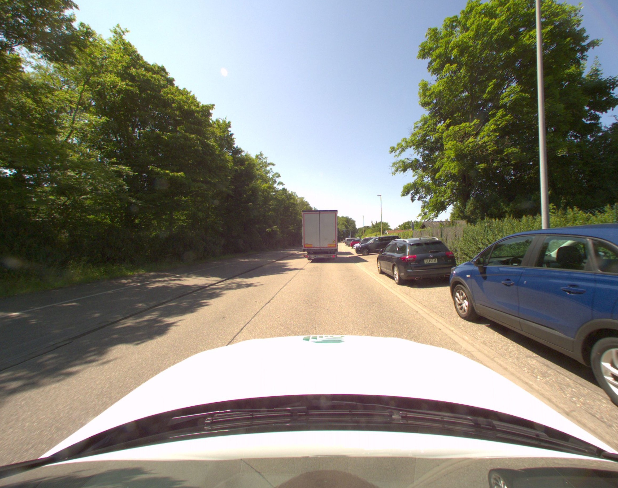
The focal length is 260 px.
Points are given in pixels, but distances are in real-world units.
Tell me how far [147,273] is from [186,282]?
4065 millimetres

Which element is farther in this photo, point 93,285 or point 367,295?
point 93,285

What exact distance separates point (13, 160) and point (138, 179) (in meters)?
8.49

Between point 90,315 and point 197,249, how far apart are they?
1372 centimetres

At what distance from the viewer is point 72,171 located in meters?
9.45

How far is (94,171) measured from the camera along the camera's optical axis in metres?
9.37

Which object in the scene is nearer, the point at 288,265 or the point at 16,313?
the point at 16,313

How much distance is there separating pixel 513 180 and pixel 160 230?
80.3 feet

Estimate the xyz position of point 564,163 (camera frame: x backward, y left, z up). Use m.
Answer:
(-12.90, -13.53, 4.22)

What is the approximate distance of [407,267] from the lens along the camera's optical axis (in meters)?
7.76

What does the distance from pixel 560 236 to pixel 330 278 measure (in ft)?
26.2

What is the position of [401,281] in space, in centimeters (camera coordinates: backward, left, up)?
(-838, -306, -123)

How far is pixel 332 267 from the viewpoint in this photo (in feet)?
47.7

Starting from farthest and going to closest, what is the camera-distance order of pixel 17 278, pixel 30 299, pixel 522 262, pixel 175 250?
1. pixel 175 250
2. pixel 17 278
3. pixel 30 299
4. pixel 522 262

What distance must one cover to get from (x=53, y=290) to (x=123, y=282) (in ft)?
6.61

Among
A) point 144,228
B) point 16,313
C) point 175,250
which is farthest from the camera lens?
point 175,250

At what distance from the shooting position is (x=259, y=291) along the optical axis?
834 cm

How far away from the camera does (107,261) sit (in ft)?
47.8

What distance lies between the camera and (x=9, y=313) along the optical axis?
6.25 m

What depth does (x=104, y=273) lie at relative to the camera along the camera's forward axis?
1208 centimetres

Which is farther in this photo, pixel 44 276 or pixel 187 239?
pixel 187 239

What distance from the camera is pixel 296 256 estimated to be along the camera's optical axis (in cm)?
2913

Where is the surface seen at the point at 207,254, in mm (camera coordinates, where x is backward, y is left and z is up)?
(-21601, 8336, -829)
